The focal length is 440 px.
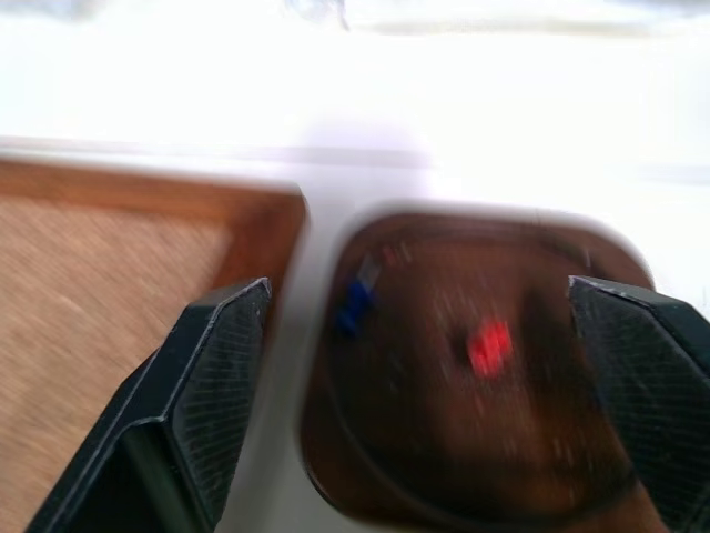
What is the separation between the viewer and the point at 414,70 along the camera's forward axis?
0.210m

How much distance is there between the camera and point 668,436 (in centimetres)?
6.8

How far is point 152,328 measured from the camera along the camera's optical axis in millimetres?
126

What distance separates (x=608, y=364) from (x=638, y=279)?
61 mm

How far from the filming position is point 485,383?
0.114 metres

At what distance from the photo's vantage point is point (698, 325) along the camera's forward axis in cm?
6.9

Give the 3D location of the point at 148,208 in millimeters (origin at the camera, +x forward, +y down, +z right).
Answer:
(151, -20, -70)

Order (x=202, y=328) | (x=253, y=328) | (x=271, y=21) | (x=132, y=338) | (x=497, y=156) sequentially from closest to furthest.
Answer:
(x=202, y=328) < (x=253, y=328) < (x=132, y=338) < (x=497, y=156) < (x=271, y=21)

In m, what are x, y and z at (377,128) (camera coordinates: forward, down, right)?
(0.191, -0.060, 0.012)

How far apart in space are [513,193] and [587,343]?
0.089 m

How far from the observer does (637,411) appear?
0.075 m

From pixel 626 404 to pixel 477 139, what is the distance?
13.4 centimetres

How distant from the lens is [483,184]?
0.171 metres

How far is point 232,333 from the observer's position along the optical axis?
0.078m

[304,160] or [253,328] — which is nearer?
[253,328]

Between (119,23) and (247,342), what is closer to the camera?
(247,342)

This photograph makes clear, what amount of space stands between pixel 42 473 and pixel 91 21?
0.815ft

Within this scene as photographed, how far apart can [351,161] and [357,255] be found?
0.058 meters

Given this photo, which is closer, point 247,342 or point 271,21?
point 247,342

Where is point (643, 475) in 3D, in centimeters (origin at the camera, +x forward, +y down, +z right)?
(7.2, 3.5, 4.9)

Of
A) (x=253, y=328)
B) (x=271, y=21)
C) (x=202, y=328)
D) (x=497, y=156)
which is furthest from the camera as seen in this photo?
(x=271, y=21)

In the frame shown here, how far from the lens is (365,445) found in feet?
0.351
